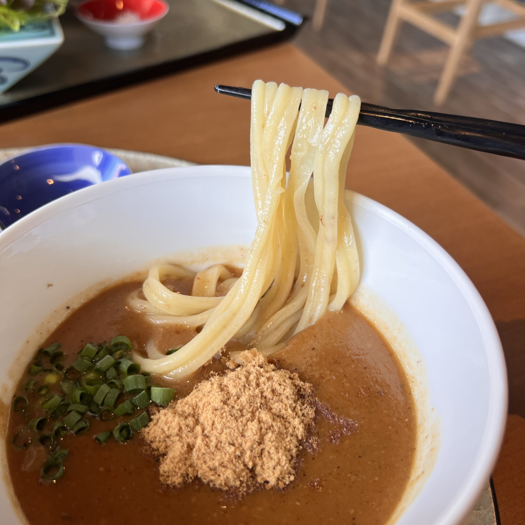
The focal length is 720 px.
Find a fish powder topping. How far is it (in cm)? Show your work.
Position in the image: (235, 428)
Edge pixels: (156, 457), (314, 400)
Apparent size = sqrt((314 - 156)^2 + (457 - 400)^2) = 168 px
Real size: about 5.3 cm
Distance from the camera = focal length * real size / apparent size = 720 * 5.3 / 168 = 22.7 cm
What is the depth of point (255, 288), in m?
0.26
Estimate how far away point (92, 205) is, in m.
0.25
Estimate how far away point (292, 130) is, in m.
0.24
